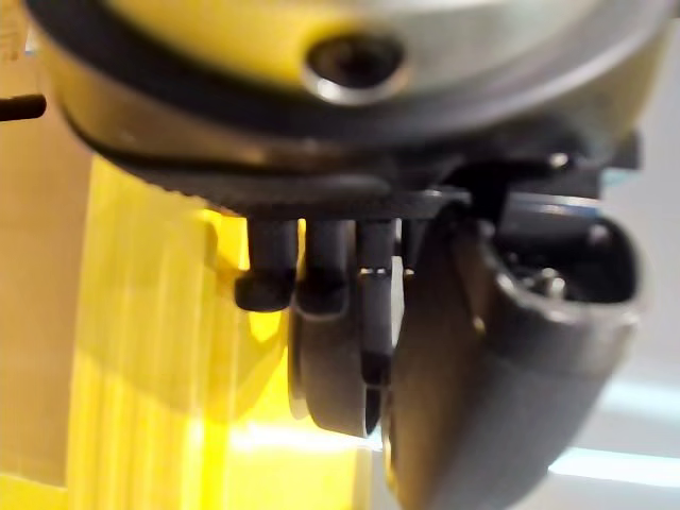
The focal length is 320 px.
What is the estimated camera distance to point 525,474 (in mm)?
62

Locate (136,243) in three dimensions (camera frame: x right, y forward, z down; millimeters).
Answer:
(-72, 106, -9)

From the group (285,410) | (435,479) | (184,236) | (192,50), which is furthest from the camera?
(285,410)

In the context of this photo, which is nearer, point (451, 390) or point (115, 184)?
point (451, 390)

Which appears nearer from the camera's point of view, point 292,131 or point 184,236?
point 292,131

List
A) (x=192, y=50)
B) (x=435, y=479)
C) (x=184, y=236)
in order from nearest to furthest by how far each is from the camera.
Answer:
(x=192, y=50) < (x=435, y=479) < (x=184, y=236)

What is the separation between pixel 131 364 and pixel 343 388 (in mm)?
86

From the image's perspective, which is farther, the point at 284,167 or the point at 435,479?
the point at 435,479

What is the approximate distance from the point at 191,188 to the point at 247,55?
28 millimetres

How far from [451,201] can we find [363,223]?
58 millimetres

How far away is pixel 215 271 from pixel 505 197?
91 mm

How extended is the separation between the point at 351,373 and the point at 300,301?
53 mm

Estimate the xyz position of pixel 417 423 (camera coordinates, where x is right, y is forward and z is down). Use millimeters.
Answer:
(15, 73, 35)

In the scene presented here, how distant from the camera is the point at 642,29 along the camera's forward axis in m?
0.04

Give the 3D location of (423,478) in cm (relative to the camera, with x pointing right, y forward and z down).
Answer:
(1.6, 7.4, 4.8)

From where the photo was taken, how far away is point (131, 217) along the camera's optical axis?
10.6cm

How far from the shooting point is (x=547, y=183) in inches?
2.04

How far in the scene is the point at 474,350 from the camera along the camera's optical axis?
0.05 m

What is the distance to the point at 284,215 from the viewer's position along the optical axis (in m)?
0.08

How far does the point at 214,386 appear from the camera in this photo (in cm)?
11.0

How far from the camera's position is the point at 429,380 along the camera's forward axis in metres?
0.07

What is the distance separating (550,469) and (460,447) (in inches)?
0.66

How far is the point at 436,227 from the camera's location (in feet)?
0.21
